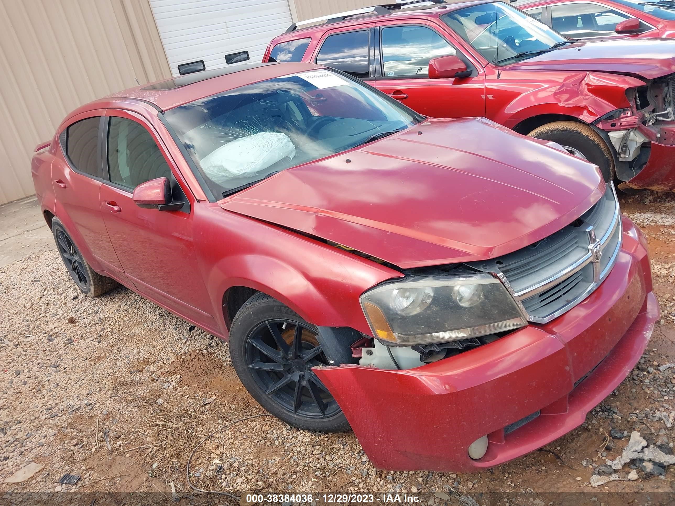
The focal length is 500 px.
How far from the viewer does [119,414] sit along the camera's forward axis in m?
3.00

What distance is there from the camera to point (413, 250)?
186 cm

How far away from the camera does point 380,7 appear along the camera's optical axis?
5.70 metres

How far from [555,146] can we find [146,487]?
2683 mm

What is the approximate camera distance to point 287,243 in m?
2.13

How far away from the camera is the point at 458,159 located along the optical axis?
7.87 ft

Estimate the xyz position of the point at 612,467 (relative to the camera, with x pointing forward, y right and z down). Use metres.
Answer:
(2.03, 1.11, 0.86)

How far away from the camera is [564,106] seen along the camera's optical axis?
3984mm

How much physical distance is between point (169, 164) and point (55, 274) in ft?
11.3

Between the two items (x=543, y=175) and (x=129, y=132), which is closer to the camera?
(x=543, y=175)

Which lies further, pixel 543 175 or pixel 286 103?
pixel 286 103

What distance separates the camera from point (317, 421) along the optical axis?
2.40 meters

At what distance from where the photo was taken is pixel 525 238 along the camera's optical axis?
1.86 m

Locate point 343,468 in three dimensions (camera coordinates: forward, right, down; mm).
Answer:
(2311, 27, 991)

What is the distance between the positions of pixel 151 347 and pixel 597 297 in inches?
116

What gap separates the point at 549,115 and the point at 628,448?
2939mm

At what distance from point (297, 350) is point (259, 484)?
2.09ft

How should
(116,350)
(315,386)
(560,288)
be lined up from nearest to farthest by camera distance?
(560,288), (315,386), (116,350)

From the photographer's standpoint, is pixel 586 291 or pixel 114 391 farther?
pixel 114 391

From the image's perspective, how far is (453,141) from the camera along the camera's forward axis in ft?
8.72

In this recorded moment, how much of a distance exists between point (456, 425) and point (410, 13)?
14.5 feet

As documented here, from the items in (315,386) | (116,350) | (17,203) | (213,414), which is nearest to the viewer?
(315,386)

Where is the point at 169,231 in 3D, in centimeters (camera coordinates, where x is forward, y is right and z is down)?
(272, -91, -11)
